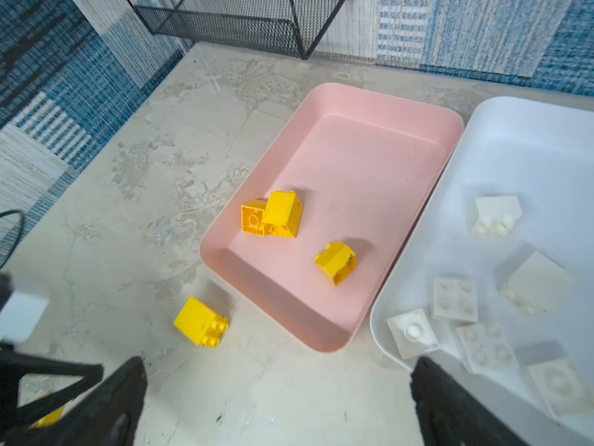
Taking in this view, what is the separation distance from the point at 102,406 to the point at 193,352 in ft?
0.794

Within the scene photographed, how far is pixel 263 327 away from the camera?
28.4 cm

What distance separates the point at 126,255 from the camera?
368 millimetres

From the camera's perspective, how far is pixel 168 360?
290 mm

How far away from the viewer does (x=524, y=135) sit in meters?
0.304

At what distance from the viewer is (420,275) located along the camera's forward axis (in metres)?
0.272

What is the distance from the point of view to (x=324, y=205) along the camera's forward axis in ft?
1.078

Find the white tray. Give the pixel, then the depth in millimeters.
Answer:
(569, 152), 292 millimeters

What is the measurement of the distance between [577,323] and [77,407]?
1.071 ft

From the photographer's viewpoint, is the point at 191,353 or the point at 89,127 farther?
the point at 89,127

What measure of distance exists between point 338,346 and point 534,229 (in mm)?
208

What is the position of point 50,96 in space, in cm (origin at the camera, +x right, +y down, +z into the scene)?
(-43.6, -20.9, 45.6)

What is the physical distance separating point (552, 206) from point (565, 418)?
0.166m

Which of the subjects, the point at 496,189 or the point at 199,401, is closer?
the point at 199,401

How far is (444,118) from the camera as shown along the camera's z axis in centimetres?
30.6

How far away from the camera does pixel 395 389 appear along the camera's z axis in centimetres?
23.8

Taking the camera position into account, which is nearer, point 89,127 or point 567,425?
point 567,425

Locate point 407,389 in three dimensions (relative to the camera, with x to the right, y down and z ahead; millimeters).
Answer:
(92, 131, 236)
